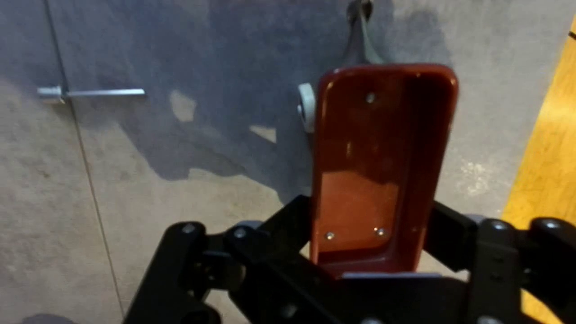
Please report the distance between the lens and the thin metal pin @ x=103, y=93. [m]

0.136 metres

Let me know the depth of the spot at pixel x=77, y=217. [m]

0.161 metres

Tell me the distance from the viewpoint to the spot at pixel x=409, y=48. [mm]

147 millimetres

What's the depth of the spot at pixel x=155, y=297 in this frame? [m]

0.086 metres

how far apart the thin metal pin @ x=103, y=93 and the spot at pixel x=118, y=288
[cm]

11.0 centimetres

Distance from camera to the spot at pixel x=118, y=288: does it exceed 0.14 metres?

yes

